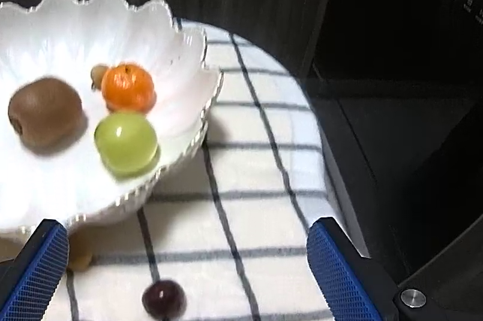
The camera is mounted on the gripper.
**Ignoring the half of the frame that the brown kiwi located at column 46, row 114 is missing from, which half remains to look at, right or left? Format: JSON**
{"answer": "left"}

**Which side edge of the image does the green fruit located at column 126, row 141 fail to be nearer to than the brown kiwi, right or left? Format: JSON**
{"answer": "left"}

